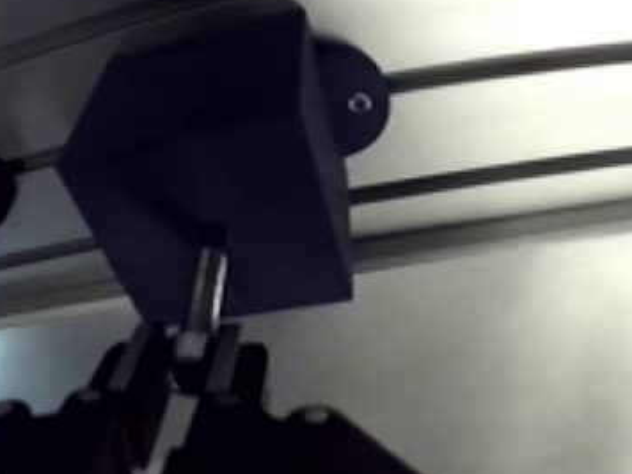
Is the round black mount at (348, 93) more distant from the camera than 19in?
No.
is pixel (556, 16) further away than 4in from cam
Yes.
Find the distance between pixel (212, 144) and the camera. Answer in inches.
7.3
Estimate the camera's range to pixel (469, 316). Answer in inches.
12.5
